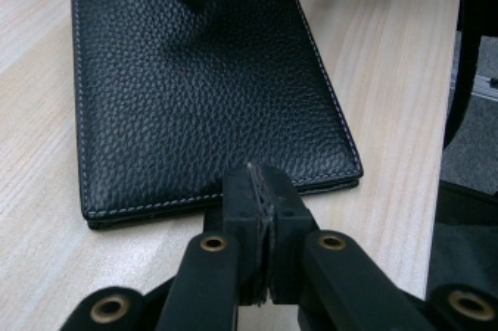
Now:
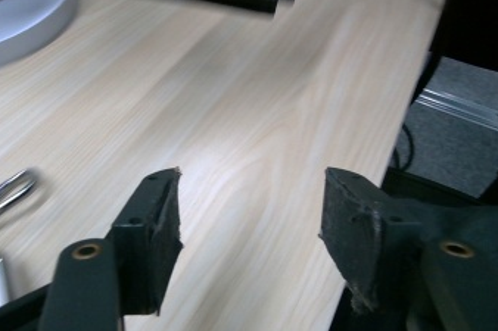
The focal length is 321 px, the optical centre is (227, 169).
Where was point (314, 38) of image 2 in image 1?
hidden
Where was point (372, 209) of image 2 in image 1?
on the gripper
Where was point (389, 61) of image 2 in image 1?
[407, 44]
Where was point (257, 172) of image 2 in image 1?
hidden
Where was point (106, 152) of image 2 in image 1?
out of view
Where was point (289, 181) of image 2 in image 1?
hidden
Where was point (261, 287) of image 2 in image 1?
out of view
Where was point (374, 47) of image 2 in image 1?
[383, 25]
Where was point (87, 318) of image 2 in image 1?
on the gripper
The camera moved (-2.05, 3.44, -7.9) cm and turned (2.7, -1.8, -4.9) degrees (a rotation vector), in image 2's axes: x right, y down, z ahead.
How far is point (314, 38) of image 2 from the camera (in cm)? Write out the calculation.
In image 1: hidden, so can't triangulate
Depth by eye ≈ 25.6 cm
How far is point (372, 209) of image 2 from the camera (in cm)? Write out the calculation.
In image 1: it moves with the camera, so can't triangulate
Depth by eye ≈ 7.5 cm
